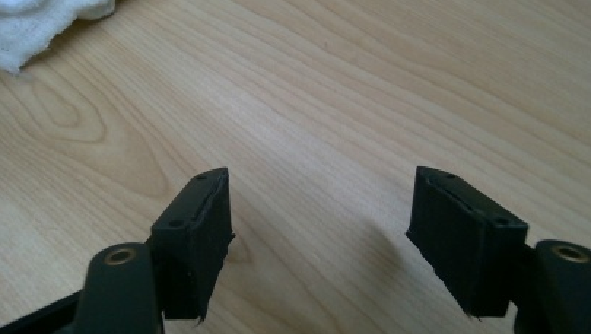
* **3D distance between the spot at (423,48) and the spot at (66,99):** 17 cm
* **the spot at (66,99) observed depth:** 13 cm
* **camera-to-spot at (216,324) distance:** 10 cm
